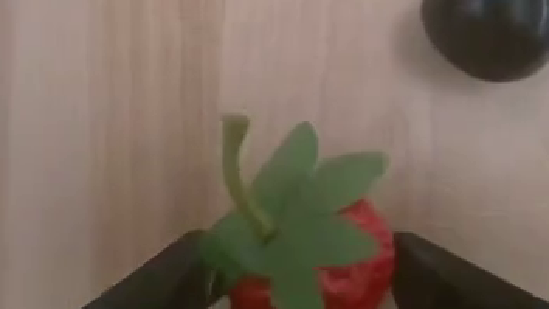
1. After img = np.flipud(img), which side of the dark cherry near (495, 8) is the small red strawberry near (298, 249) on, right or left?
left
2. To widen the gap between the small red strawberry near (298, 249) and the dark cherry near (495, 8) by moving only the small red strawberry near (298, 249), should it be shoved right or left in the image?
left
